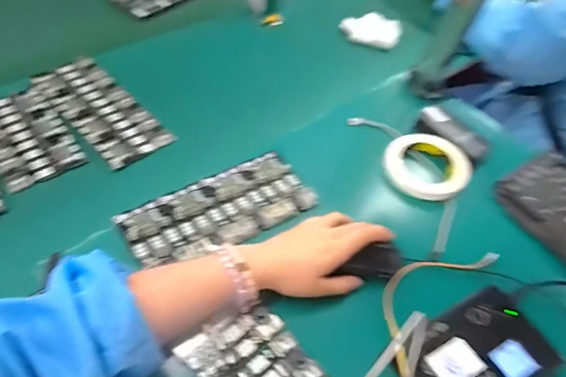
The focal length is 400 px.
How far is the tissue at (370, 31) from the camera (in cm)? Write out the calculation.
Edge pixels: (340, 21), (401, 36)
Real span ≈ 12.1 cm
Apparent span = √((401 − 340)² + (36 − 21)²) = 63 px
Distance from the camera = focal length × real span ÷ apparent span = 400 × 12.1 ÷ 63 = 76.8 cm
